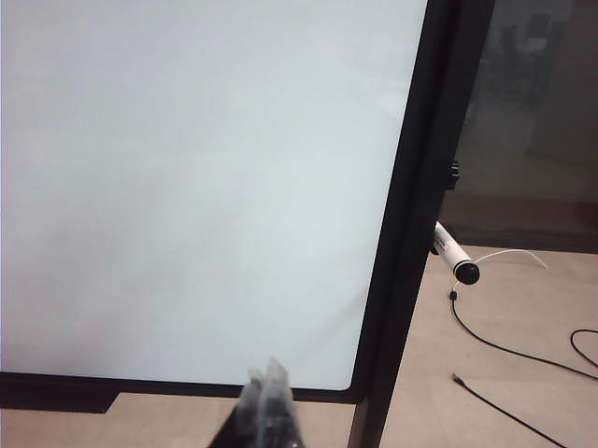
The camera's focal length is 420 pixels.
1. Would you need to slide right to line up with the pen at column 453, row 250? Answer yes or no.
Yes
2. Distance the end effector must still advance to come level with the pen at column 453, row 250?
17.9 centimeters
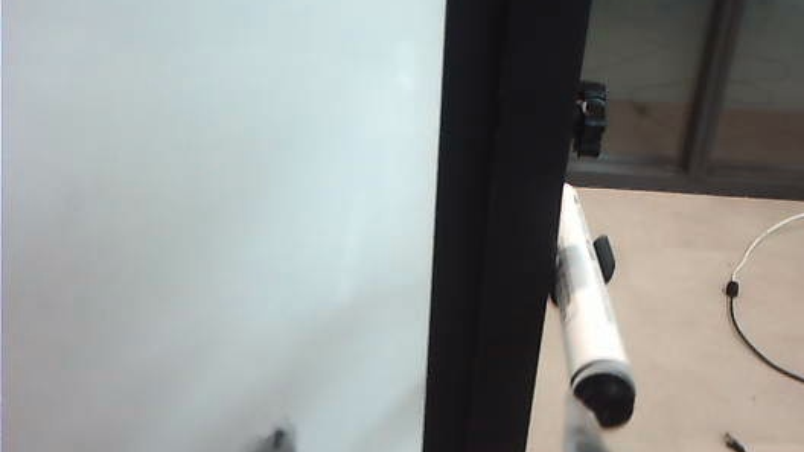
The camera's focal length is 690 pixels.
3. Would you need to slide right to line up with the white pen? Answer yes or no.
Yes
4. Distance the end effector must still advance to come level with the white pen?
8.1 centimeters
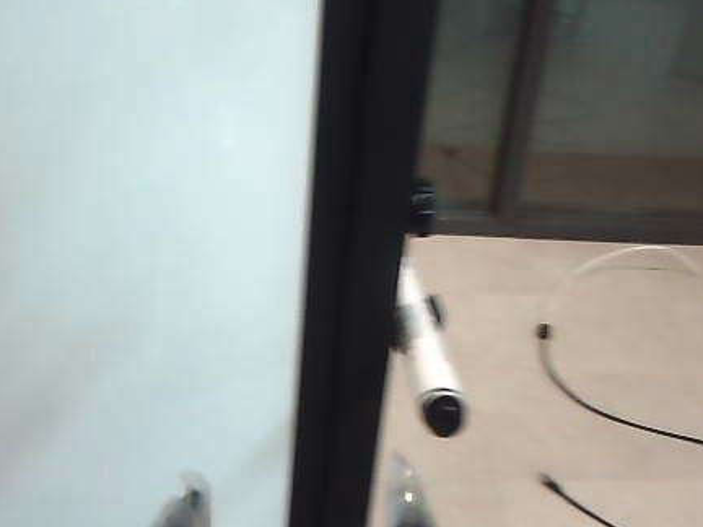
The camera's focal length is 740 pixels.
5. Would you need to slide right to line up with the pen at column 427, row 355? Answer yes or no.
Yes
6. Distance the end effector must still advance to come level with the pen at column 427, row 355?
13.7 centimeters
